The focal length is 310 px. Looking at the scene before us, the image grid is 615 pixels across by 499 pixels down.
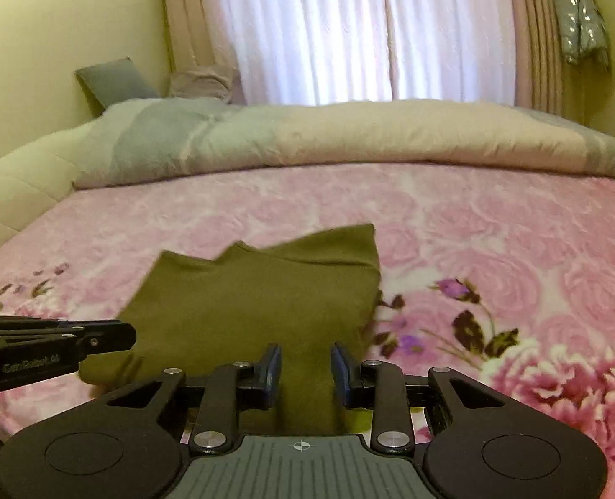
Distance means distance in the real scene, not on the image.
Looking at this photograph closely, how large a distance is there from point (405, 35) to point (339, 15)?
1.337 ft

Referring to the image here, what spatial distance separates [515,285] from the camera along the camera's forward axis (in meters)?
0.293

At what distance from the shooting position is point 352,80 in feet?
5.580

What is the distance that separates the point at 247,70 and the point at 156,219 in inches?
62.92

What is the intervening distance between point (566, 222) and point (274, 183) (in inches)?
23.56

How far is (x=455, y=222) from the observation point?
44.0cm

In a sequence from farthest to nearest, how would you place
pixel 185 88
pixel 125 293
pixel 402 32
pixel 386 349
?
1. pixel 185 88
2. pixel 402 32
3. pixel 125 293
4. pixel 386 349

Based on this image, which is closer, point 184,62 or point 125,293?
point 125,293

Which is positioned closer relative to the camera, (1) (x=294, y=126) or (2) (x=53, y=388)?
(2) (x=53, y=388)

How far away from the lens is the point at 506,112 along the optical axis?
2.912ft

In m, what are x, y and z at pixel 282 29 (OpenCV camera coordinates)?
(-0.146, -1.362, 1.576)

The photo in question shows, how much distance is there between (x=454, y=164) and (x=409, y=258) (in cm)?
47.0

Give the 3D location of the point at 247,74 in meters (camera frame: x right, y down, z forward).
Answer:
(-0.374, -1.137, 1.762)

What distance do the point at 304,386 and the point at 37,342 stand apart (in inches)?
5.38

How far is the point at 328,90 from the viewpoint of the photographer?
1.763 m

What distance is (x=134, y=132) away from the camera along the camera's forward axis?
2.947 feet

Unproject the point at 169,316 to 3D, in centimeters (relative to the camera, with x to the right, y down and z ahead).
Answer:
(-11.6, 5.5, 24.0)

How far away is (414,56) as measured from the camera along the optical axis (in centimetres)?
153.9

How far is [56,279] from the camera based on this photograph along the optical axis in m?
0.414

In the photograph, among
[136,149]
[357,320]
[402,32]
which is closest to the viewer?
[357,320]

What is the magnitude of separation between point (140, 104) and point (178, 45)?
1078mm

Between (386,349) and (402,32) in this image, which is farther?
(402,32)

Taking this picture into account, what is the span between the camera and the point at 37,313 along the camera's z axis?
33.2 centimetres
